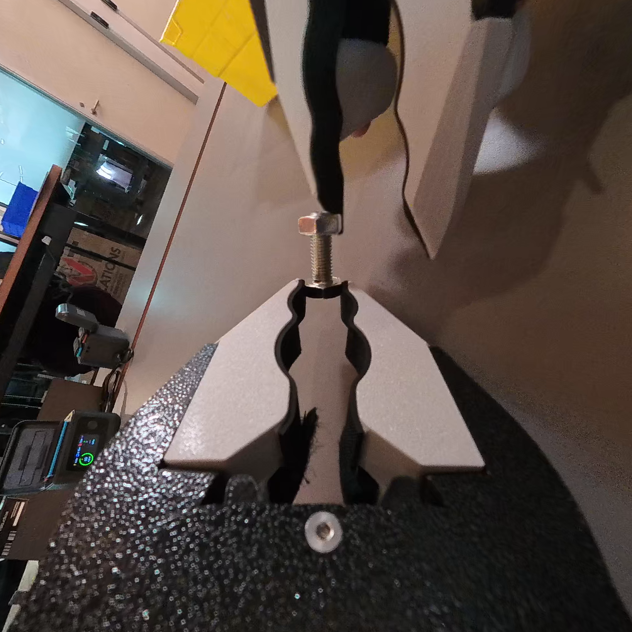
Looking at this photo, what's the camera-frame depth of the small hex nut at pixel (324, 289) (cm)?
13.6 cm
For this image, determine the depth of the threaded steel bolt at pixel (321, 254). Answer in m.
0.133 m
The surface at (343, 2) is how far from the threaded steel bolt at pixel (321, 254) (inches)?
3.4 in
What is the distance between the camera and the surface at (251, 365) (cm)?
8.7 cm
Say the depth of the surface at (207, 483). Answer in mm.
60 mm
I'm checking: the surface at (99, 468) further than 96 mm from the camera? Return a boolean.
false
